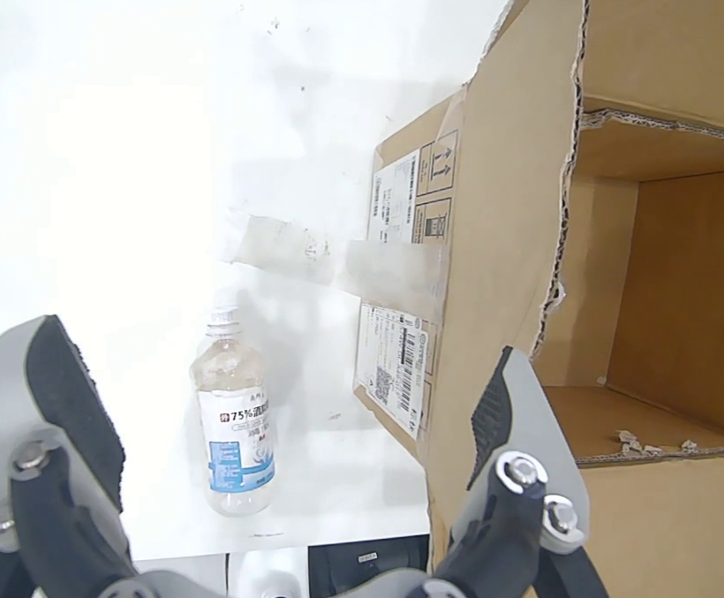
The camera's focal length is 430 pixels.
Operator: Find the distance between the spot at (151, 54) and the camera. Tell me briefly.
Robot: The camera is separated from the spot at (151, 54) by 33.3cm.
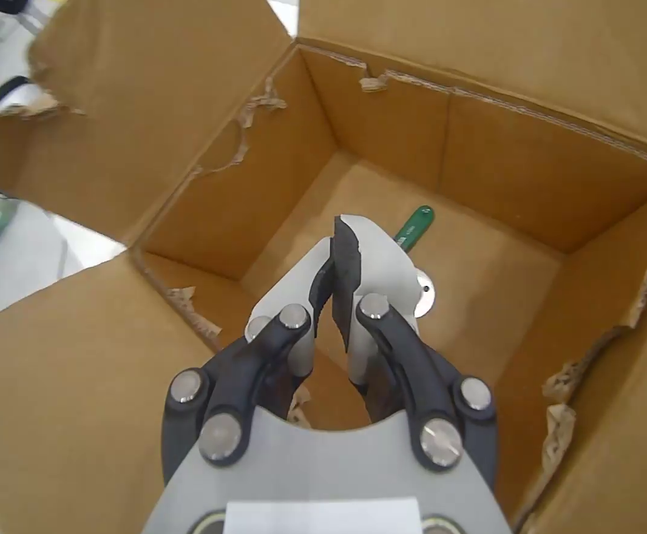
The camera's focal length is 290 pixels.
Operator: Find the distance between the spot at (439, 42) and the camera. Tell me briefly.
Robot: The camera is separated from the spot at (439, 42) by 17.9cm.
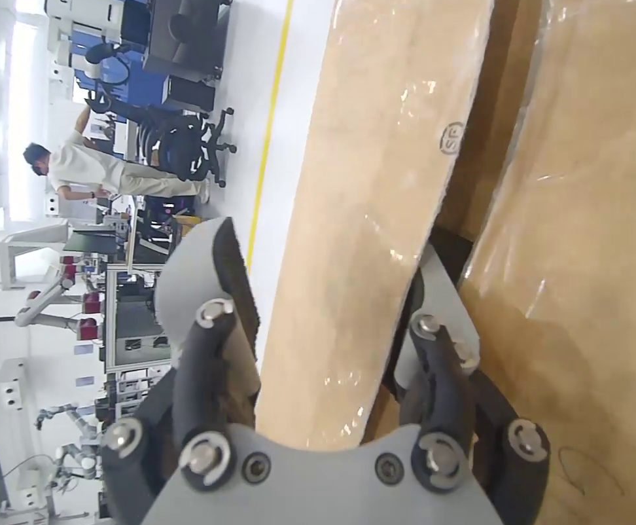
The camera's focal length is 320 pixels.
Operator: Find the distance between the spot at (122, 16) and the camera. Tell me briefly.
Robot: The camera is separated from the spot at (122, 16) by 259.0cm.
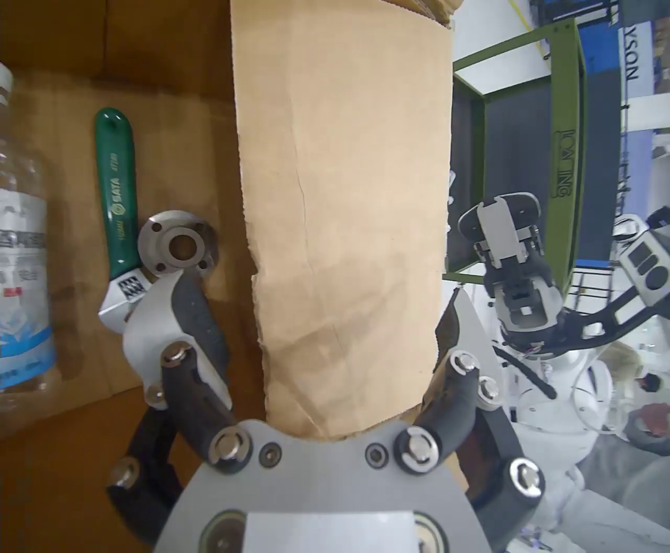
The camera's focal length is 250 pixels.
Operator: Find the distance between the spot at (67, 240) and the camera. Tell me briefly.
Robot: The camera is separated from the spot at (67, 240) by 15.3cm.
